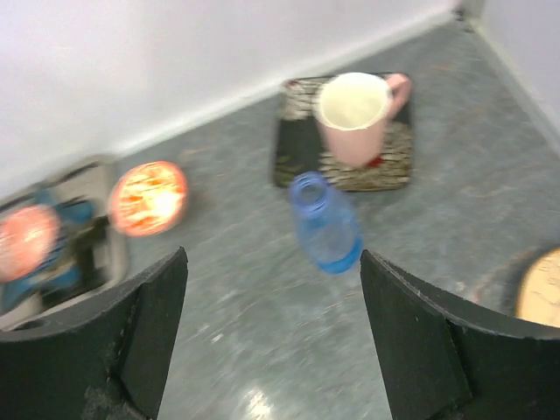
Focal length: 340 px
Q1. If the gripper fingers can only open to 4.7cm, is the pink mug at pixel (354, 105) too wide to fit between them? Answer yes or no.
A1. Yes.

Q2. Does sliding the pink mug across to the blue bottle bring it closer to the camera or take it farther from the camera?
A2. Closer.

